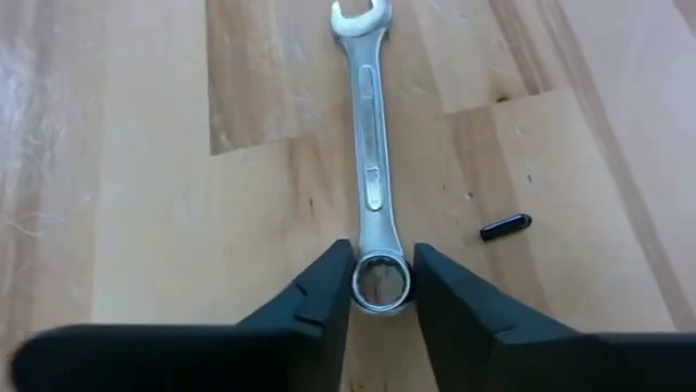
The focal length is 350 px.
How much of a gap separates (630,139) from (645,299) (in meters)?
0.037

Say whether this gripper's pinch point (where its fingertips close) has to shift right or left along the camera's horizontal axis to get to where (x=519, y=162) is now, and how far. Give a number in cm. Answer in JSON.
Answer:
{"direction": "right", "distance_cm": 3.1}

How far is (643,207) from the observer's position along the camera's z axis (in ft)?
0.262

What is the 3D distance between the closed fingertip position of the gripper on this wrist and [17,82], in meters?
0.136

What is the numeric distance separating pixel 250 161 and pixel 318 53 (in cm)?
3.6

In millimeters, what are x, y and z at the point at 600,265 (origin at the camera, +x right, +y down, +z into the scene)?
(56, 15, 79)

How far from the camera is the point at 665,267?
77 mm

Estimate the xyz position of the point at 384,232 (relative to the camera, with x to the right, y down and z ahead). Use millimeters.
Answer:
(8, 8, 86)

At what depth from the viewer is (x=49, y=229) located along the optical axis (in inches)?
4.06

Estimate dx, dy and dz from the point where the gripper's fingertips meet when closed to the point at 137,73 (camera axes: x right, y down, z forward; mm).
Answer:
(-78, -59, 1)

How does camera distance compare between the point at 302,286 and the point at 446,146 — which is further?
the point at 446,146

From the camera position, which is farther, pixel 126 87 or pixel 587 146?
pixel 126 87

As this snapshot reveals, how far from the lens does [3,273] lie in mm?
102

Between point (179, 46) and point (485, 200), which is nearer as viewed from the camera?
point (485, 200)

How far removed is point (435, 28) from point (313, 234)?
0.066 m

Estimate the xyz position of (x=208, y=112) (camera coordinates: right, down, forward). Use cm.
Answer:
(-4.2, -2.5, 10.3)

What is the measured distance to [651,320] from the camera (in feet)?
0.247

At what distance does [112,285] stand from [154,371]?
0.257 ft

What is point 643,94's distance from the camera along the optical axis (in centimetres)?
8.6

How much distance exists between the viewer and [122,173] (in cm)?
10.3

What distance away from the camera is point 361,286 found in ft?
0.278

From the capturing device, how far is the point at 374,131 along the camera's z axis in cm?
9.2

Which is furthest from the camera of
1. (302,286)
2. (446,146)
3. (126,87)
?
(126,87)

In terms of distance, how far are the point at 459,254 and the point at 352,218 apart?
27 millimetres

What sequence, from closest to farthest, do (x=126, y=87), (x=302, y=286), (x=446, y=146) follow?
(x=302, y=286)
(x=446, y=146)
(x=126, y=87)

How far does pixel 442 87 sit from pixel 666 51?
0.181 feet

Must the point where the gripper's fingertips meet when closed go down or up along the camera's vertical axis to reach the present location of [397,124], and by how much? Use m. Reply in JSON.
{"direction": "up", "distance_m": 0.039}
